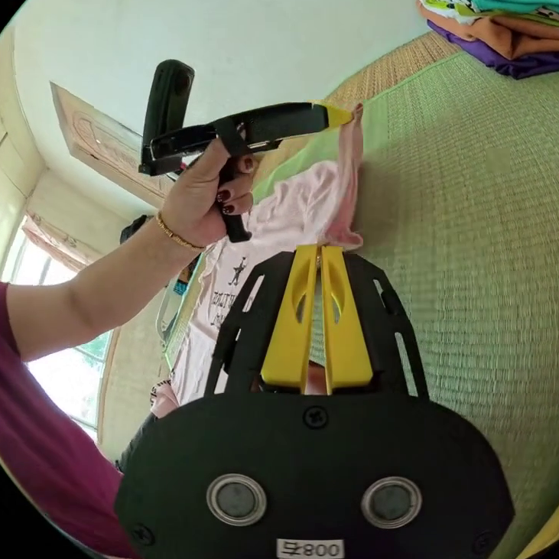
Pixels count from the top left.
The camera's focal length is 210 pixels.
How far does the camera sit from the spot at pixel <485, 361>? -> 3.0 inches.
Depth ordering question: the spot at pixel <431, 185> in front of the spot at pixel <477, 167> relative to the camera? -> No.
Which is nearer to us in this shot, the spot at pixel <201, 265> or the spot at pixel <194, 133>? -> The spot at pixel <194, 133>.
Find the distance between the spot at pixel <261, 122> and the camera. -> 5.3 inches.
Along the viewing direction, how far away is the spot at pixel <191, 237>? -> 8.0 inches.
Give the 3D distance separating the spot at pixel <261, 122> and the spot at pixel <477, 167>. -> 7.0 inches.
